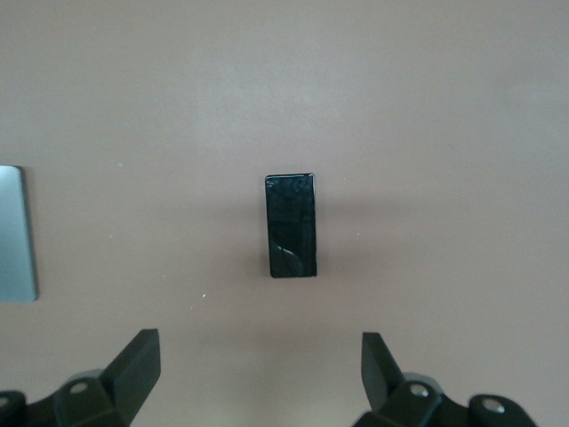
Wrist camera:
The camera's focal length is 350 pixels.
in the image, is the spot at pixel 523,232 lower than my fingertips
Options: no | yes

no

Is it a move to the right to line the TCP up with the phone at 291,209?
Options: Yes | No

Yes

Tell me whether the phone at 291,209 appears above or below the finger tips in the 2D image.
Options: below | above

above

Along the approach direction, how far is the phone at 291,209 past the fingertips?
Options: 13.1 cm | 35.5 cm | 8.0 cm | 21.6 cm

35.5 cm

